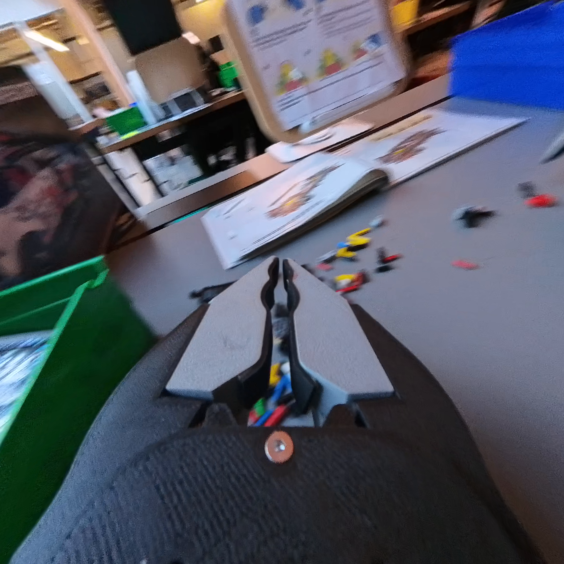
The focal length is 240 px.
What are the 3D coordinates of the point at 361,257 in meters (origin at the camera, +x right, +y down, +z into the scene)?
(0.091, -0.028, 0.271)

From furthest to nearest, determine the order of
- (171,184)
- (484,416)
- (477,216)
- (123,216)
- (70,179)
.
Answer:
1. (171,184)
2. (123,216)
3. (70,179)
4. (477,216)
5. (484,416)

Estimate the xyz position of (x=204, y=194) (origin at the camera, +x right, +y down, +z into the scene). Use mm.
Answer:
(-176, -199, 535)

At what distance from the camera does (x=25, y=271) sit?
1.116 feet

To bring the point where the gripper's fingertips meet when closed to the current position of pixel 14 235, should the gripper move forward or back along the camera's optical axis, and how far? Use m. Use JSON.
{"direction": "forward", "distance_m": 0.179}

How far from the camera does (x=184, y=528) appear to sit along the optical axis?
0.040 meters

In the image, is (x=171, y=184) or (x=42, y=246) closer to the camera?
(x=42, y=246)

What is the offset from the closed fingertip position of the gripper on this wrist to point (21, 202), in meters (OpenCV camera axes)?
(-0.374, -0.099, 0.187)

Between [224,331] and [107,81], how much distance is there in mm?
6493

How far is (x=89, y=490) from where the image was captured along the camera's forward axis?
0.154 ft

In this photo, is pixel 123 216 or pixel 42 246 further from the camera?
pixel 123 216

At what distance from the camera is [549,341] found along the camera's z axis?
0.548 ft

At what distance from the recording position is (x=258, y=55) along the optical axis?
40.3cm

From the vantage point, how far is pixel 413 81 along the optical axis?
7.096 feet

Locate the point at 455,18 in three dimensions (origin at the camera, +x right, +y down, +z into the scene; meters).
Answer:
(1.238, -1.877, 1.688)

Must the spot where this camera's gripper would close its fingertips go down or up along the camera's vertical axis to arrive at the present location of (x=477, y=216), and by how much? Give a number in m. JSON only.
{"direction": "up", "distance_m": 0.058}

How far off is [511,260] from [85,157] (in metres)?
0.633

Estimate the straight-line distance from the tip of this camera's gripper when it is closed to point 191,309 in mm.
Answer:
177

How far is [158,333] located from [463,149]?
1.657 feet

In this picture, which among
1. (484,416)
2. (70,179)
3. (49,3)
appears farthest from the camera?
(49,3)

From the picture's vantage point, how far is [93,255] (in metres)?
0.428

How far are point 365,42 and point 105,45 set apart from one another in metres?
6.113

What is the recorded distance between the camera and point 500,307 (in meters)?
0.191

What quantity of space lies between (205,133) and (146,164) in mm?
483

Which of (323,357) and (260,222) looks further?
(260,222)

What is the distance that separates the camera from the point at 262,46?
1.319ft

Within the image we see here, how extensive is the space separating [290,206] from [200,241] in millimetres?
158
